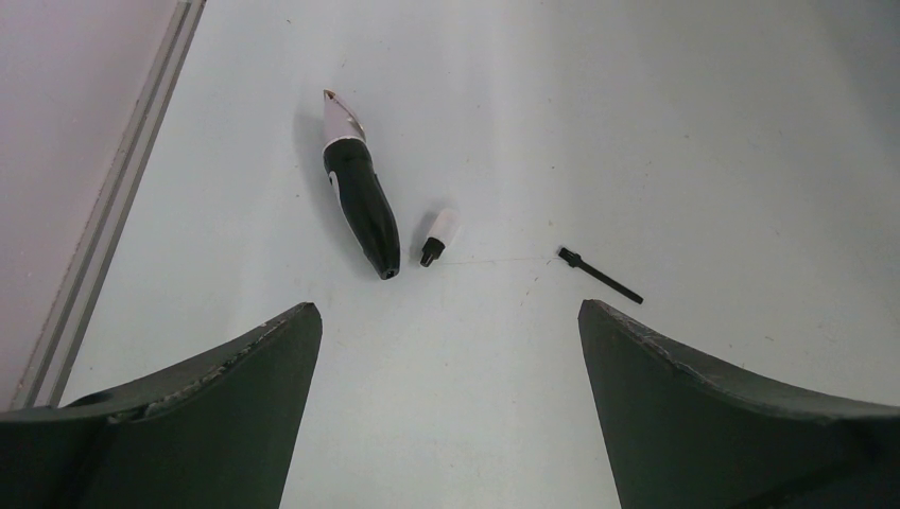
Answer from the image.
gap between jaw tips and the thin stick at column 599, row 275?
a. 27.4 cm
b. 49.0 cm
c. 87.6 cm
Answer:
a
